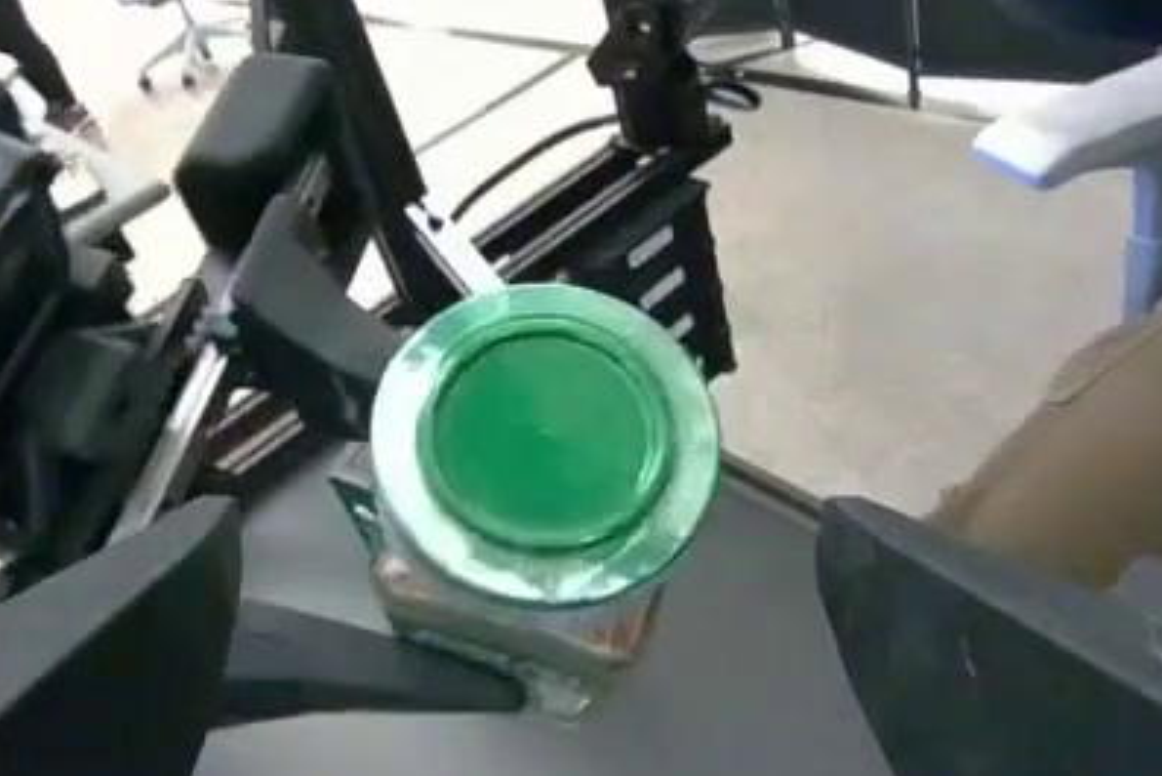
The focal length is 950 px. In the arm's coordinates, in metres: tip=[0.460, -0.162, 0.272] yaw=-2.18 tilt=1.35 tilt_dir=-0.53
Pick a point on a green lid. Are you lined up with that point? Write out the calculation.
Green lid: pixel (542, 434)
Where the gripper would land, going straight down: (542, 552)
Error right in the picture ≈ 0.003 m
Error up in the picture ≈ 0.013 m
Picture right, in the arm's axes = (cos(yaw), sin(yaw)) = (cos(-2.18), sin(-2.18)) = (-0.572, -0.820)
Picture up, in the arm's axes = (-sin(yaw), cos(yaw)) = (0.820, -0.572)
Move = error right × picture right + error up × picture up = 0.003 × (-0.572, -0.820) + 0.013 × (0.820, -0.572) = (0.009, -0.010) m
Goal = tip + move = (0.460, -0.162) + (0.009, -0.010) = (0.469, -0.172) m
Length of the move = √(0.009² + (-0.010)²) = 0.013 m
Lined up (within 0.02 m)? 0.013 < 0.02, so yes
